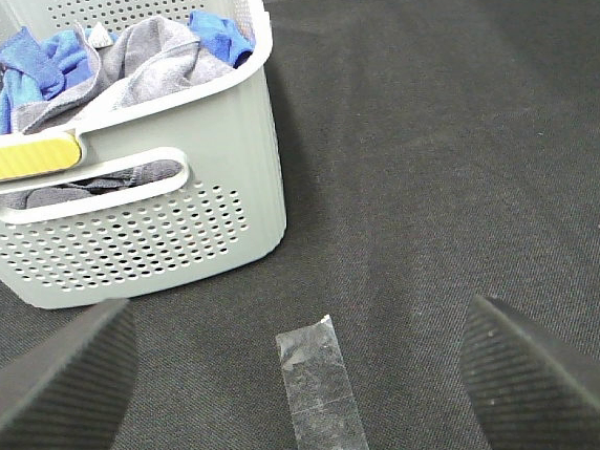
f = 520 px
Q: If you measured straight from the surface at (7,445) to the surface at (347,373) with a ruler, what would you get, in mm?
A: 324 mm
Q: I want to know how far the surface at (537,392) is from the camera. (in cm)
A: 9.1 cm
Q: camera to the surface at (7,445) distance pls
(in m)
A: 0.071 m
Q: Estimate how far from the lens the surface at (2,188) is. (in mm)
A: 307 mm
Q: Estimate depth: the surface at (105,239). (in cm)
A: 36.3 cm
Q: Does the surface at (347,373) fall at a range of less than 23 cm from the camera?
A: Nope
